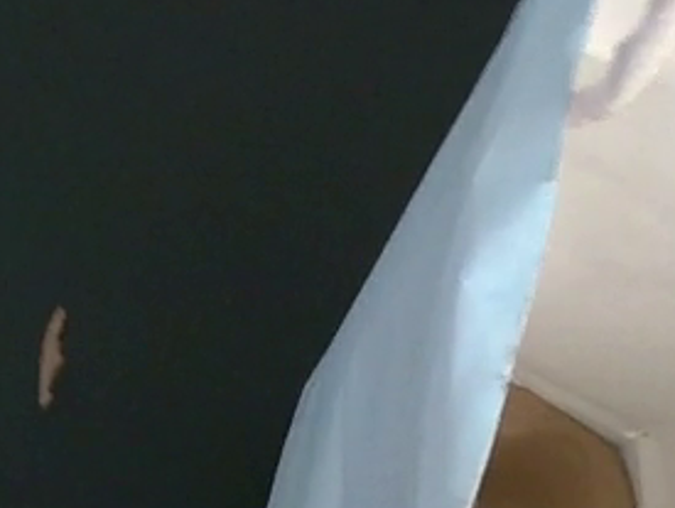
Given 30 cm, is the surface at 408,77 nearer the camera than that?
No
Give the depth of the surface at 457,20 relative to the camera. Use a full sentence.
The photo places the surface at 457,20 at a depth of 46.3 cm.
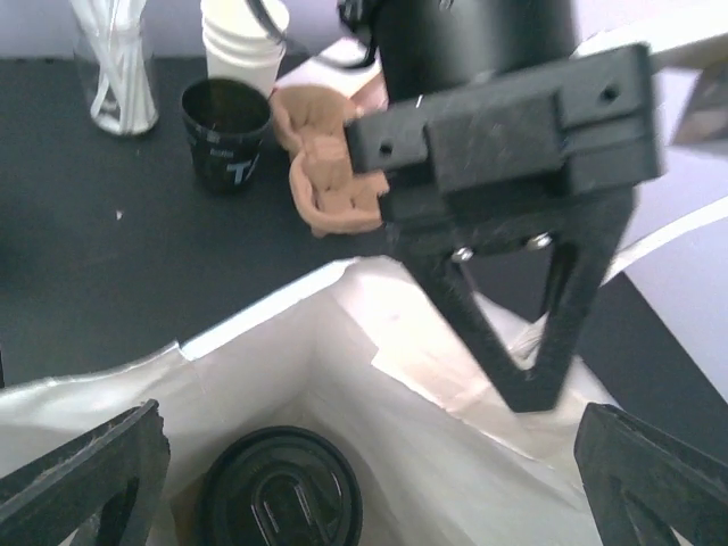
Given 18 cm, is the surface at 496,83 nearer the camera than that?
Yes
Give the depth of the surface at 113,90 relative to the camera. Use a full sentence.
The photo places the surface at 113,90 at a depth of 47.2 cm.
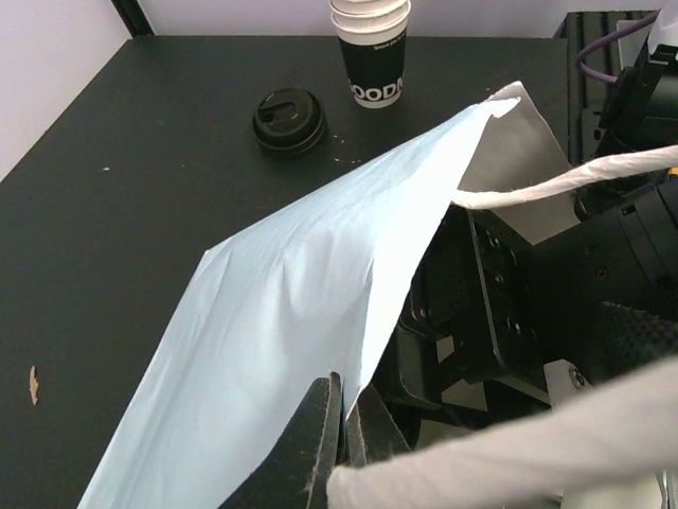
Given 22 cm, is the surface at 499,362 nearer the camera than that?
Yes
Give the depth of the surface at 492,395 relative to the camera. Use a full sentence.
The photo places the surface at 492,395 at a depth of 13.7 cm.
